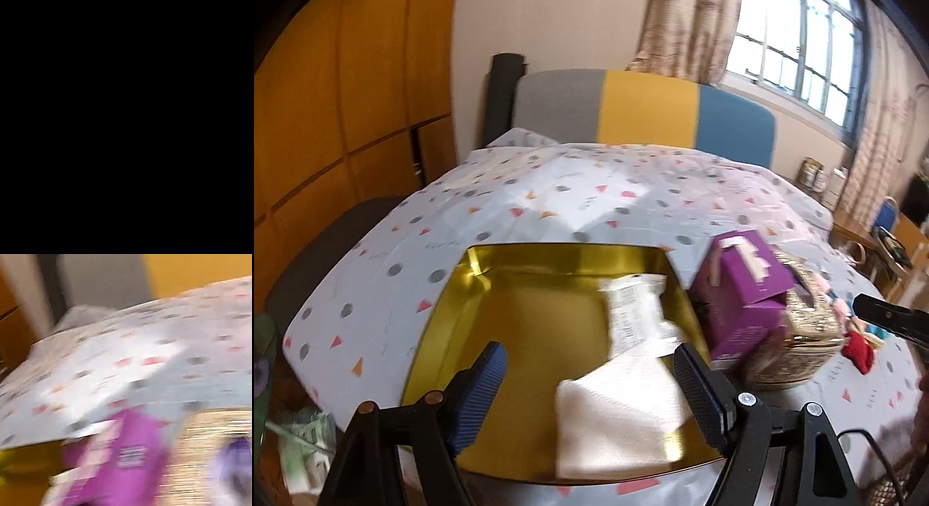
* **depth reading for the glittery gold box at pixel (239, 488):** 18.4 cm.
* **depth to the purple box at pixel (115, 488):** 18.0 cm.
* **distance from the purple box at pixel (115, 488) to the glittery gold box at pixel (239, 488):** 8.8 cm.
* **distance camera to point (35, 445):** 41.7 cm.
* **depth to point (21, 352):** 158.2 cm.
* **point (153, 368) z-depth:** 60.2 cm.
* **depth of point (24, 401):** 66.5 cm.
